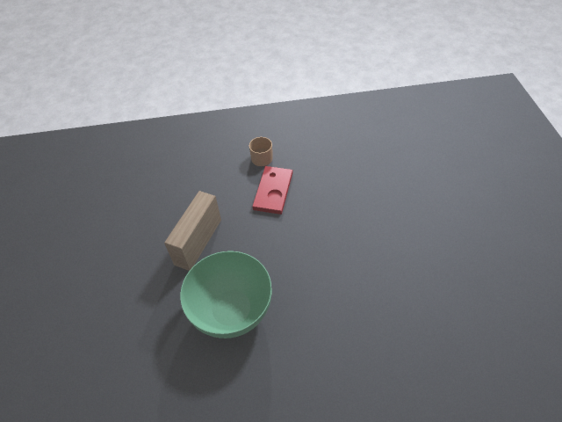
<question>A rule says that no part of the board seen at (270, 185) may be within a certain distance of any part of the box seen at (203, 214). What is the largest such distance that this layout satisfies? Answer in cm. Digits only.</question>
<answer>5.5</answer>
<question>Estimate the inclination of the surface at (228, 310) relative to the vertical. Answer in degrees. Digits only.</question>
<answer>90</answer>
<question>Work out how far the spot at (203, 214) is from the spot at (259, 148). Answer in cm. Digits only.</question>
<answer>21.3</answer>
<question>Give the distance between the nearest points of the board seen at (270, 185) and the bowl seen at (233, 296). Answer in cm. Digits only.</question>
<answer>12.3</answer>
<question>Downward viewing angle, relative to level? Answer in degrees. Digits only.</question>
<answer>53</answer>
